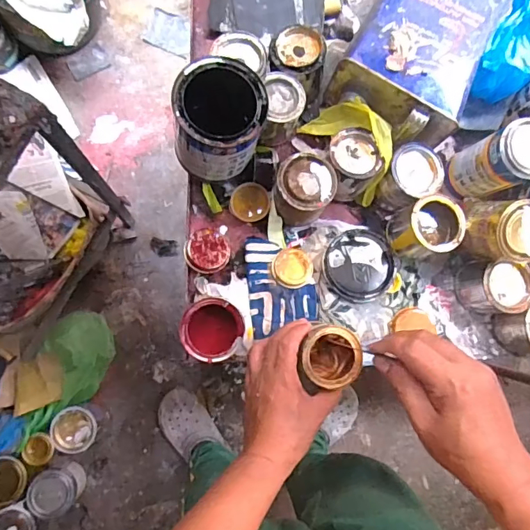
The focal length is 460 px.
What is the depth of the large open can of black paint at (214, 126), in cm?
56.6
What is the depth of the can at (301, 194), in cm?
60.4
